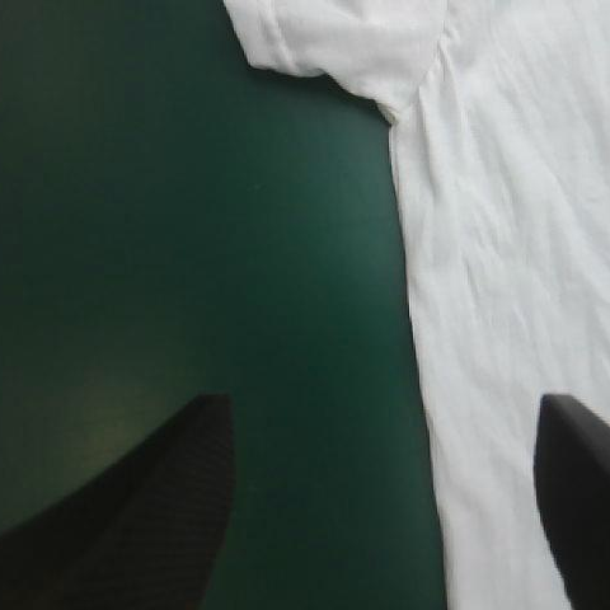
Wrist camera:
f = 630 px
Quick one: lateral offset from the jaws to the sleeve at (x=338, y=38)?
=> It's 1.9 centimeters left.
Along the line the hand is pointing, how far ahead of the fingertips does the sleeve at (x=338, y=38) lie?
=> Close to 18.2 centimeters.
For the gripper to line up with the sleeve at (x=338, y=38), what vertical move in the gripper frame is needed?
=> 7.0 centimeters up in the tool frame.
